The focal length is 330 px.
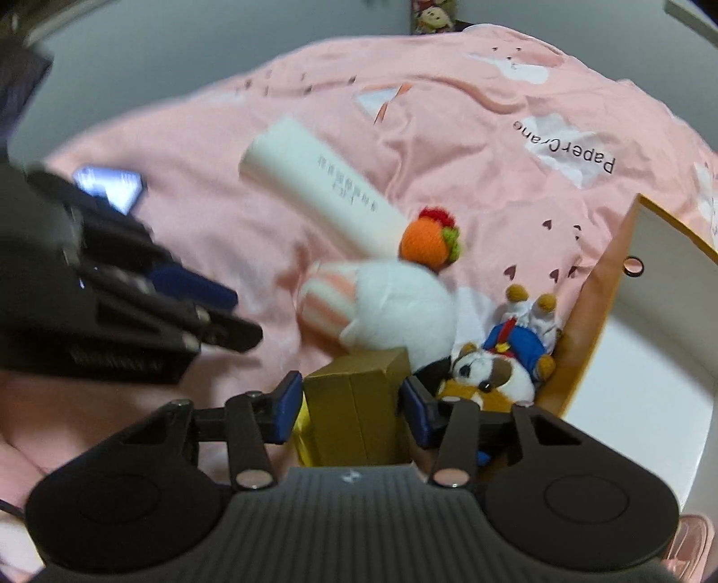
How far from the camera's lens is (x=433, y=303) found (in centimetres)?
21.1

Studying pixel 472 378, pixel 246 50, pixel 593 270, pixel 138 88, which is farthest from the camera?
pixel 246 50

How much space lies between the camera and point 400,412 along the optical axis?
125 mm

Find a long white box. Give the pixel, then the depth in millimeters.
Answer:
(313,192), 245 millimeters

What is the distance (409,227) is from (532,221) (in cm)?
12.8

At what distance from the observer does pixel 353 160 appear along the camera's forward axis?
293mm

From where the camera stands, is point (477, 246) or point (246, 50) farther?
point (246, 50)

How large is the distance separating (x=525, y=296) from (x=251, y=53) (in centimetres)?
145.9

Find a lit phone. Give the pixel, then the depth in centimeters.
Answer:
(112, 186), 18.9 centimeters

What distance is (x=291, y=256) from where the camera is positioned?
23.5cm

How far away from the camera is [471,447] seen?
68mm

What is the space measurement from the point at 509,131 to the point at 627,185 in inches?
7.27

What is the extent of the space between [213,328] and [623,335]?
1.068ft

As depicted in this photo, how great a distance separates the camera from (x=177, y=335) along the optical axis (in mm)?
101

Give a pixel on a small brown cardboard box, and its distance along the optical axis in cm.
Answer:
[356,406], 12.2 cm

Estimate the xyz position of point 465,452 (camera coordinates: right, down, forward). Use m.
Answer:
(0.024, 0.032, 0.065)

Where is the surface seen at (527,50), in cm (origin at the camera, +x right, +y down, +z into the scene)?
(40.7, -59.5, 53.9)

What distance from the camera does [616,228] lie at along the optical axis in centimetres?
30.8

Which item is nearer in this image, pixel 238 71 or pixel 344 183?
pixel 344 183

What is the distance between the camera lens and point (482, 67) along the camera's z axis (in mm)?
421

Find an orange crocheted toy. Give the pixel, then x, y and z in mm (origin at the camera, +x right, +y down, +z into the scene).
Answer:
[428,237], at (57, -52, 253)
